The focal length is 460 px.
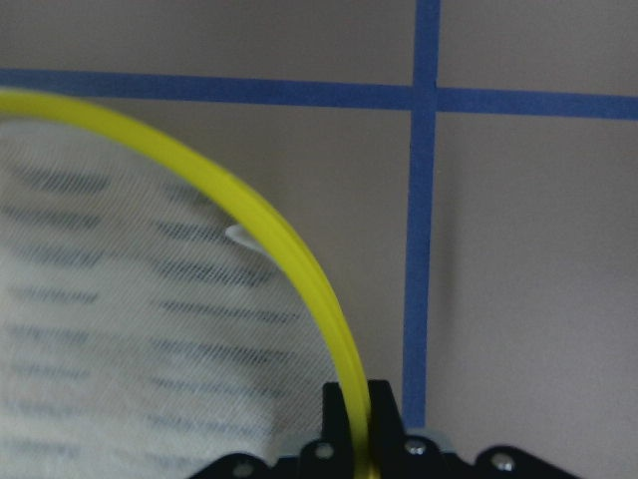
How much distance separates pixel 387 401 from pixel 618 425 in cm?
12.4

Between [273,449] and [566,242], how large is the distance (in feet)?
0.468

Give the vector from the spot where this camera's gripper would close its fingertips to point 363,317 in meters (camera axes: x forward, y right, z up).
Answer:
(0.031, 0.005, 0.026)

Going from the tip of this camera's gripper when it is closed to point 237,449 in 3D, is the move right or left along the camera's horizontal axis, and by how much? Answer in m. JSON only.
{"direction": "left", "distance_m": 0.042}

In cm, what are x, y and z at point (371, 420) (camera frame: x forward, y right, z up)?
(13.8, 1.4, -5.5)

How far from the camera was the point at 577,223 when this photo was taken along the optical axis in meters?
0.192

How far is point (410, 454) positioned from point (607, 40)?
182mm

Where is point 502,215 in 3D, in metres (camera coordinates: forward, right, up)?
(0.191, 0.074, 0.009)

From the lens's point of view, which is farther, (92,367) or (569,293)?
(569,293)

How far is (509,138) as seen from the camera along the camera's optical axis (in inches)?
7.45

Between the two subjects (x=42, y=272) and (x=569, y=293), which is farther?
(x=569, y=293)

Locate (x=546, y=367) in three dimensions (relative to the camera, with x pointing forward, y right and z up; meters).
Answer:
(0.194, 0.094, -0.055)

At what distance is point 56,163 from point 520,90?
178mm

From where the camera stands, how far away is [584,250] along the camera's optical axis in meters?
0.192

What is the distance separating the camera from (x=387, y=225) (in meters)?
0.189

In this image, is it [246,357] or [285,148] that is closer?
[246,357]

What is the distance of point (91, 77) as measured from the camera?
0.183 m

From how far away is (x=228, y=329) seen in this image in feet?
0.542

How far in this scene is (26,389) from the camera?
0.166m

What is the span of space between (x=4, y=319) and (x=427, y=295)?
160mm

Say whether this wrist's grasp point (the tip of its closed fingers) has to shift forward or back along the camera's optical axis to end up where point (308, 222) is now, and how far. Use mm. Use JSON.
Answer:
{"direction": "forward", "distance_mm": 29}

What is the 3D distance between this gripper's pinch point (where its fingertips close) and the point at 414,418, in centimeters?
4.6

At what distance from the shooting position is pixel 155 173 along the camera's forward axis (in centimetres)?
15.5

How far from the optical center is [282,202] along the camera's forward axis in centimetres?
18.7

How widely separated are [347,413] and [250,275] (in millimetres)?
56
